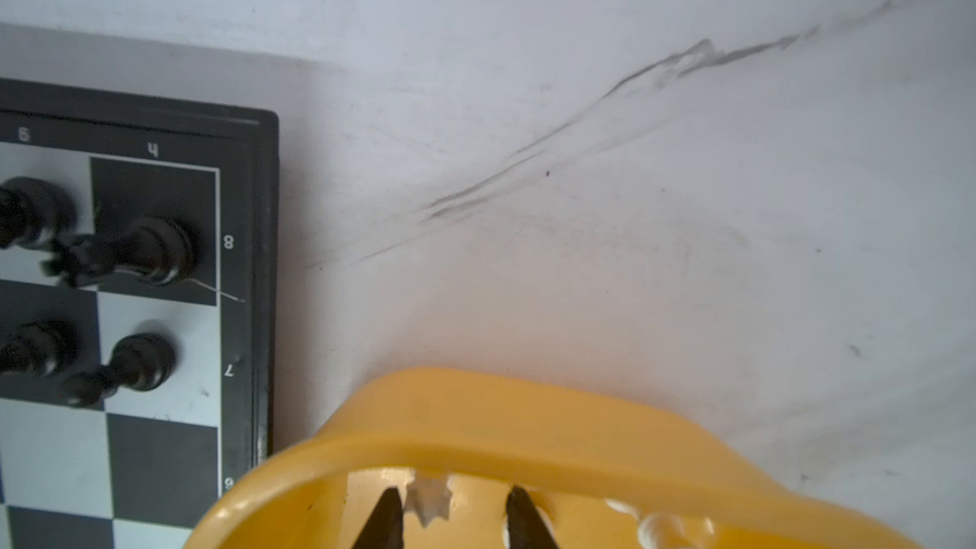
To bring the board at (67, 498) to the middle of the view, should the image content be dragged left or right?
right

After a pan to centre the pawn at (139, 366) that goes twice as far as needed, on which side of centre does the pawn end up, left or right?
right

If you kept only the pixel columns with index above width / 2, would the pawn still be visible?
no

